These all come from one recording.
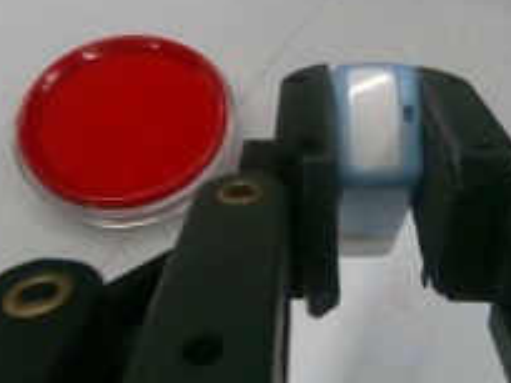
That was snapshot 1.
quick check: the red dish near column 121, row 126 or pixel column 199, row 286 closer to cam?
Comparing how far the red dish near column 121, row 126 and pixel column 199, row 286 are from the camera, the nearer is pixel column 199, row 286.
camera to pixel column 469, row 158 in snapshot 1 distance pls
Pixel column 469, row 158 in snapshot 1 appears at a camera distance of 8.0 centimeters.
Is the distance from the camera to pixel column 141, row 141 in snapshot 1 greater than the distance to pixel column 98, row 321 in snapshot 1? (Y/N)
Y
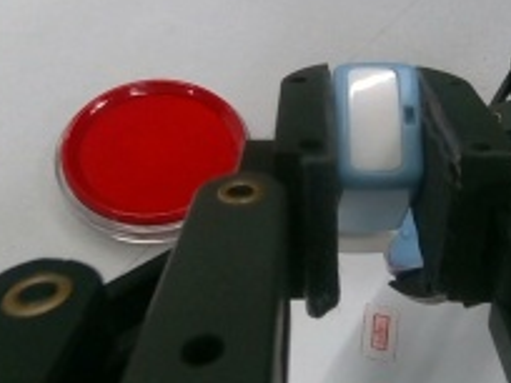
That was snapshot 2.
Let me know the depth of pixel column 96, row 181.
Along the camera's viewing axis, pixel column 96, row 181 is 22.7 centimeters out.
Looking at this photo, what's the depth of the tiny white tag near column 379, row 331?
From the viewpoint of this photo, the tiny white tag near column 379, row 331 is 20.8 centimeters away.
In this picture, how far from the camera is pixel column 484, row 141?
The distance from the camera to pixel column 484, row 141 is 8.3 centimeters.
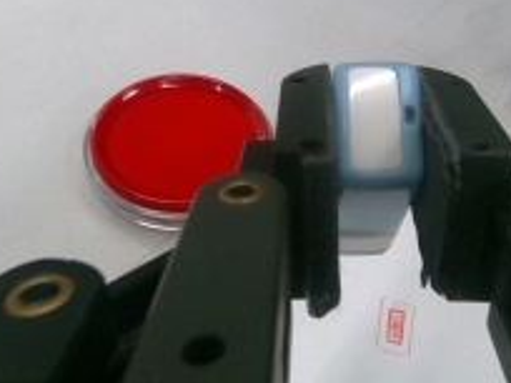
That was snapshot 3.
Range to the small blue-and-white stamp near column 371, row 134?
The camera is separated from the small blue-and-white stamp near column 371, row 134 by 10.1 centimeters.
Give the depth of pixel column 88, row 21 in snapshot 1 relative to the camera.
Pixel column 88, row 21 in snapshot 1 lies at roughly 24.8 centimeters from the camera.
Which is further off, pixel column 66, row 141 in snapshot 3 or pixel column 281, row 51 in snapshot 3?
From the camera's viewpoint, the farther of pixel column 66, row 141 in snapshot 3 and pixel column 281, row 51 in snapshot 3 is pixel column 281, row 51 in snapshot 3.
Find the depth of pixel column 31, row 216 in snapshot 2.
The range from the camera to pixel column 31, row 216 in snapshot 2 is 23.2 centimeters.
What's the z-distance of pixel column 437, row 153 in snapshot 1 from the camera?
Pixel column 437, row 153 in snapshot 1 appears at a camera distance of 9.1 centimeters.
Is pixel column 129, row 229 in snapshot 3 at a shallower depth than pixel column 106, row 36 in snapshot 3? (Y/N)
Y
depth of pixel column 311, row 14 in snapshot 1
Pixel column 311, row 14 in snapshot 1 appears at a camera distance of 24.7 centimeters.
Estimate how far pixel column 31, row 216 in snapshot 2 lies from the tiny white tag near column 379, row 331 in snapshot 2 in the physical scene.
The tiny white tag near column 379, row 331 in snapshot 2 and pixel column 31, row 216 in snapshot 2 sit about 14.5 centimeters from each other.
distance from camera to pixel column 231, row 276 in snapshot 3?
The camera's distance to pixel column 231, row 276 in snapshot 3 comes out to 6.5 centimeters.
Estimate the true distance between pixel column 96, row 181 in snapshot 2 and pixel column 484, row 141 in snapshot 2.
The direct distance between pixel column 96, row 181 in snapshot 2 and pixel column 484, row 141 in snapshot 2 works out to 17.5 centimeters.
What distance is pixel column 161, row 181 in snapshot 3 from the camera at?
Pixel column 161, row 181 in snapshot 3 appears at a camera distance of 22.8 centimeters.
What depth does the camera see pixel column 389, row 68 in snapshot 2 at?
The distance between the lens and pixel column 389, row 68 in snapshot 2 is 10.4 centimeters.
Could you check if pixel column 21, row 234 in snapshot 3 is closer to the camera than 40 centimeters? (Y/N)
Y
